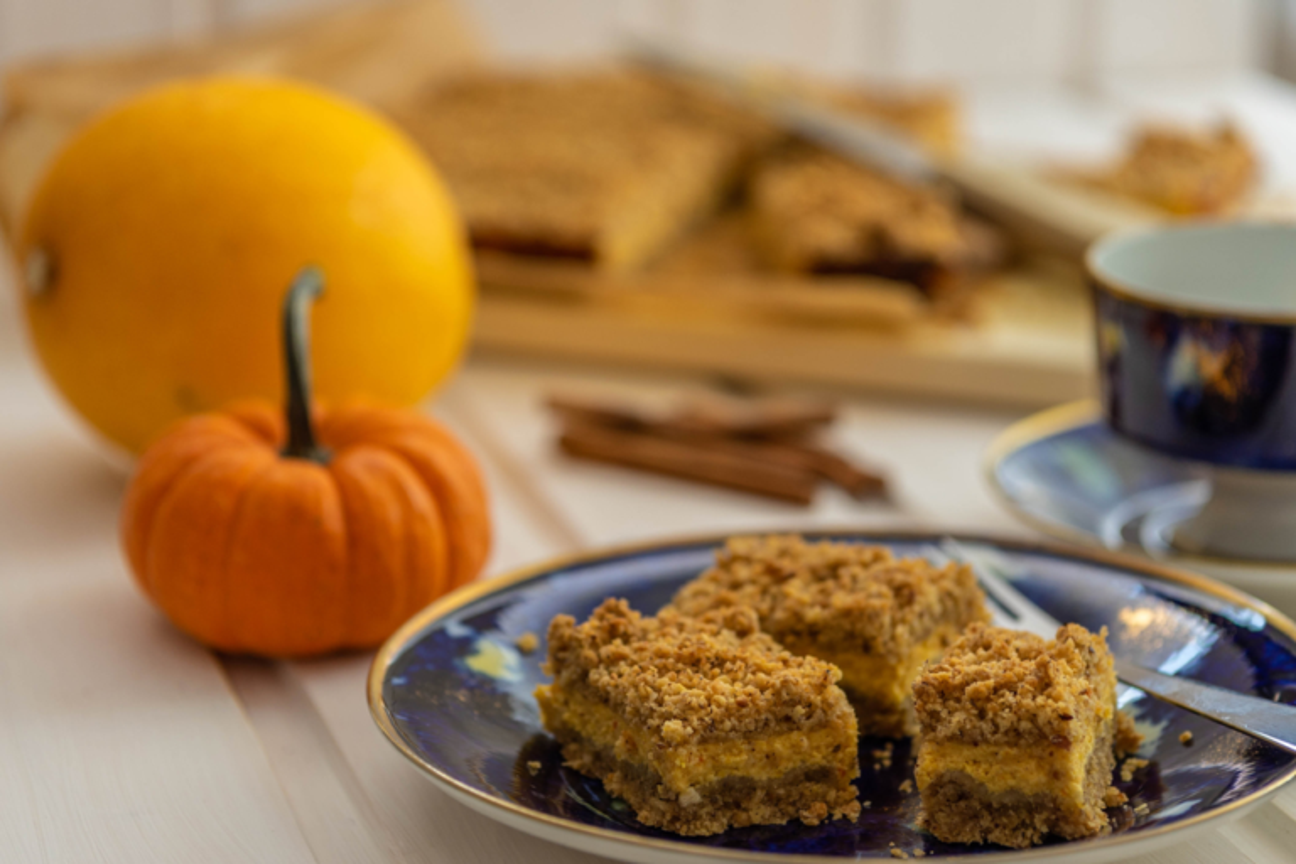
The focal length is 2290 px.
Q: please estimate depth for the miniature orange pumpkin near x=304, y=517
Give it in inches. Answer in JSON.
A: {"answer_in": 21.4}
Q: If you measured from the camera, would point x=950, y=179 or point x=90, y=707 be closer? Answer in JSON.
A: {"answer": "point x=90, y=707"}
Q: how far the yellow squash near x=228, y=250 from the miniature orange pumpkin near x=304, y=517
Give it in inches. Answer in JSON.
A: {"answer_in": 4.5}
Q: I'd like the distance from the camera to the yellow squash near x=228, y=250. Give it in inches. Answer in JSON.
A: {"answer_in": 24.7}
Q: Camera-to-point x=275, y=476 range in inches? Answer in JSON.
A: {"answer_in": 21.7}
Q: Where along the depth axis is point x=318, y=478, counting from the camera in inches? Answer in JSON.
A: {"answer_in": 21.7}
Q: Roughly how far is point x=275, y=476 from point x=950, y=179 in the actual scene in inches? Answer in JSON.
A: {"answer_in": 14.5}
